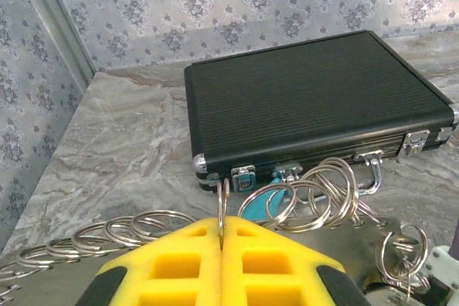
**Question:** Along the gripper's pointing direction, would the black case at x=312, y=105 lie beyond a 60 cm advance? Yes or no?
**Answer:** no

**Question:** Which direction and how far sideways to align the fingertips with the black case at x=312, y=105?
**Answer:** For the black case at x=312, y=105: 11.2 cm to the right.

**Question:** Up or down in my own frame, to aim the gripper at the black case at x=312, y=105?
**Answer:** To aim directly at the black case at x=312, y=105, the end effector must shift, in its own frame, down.

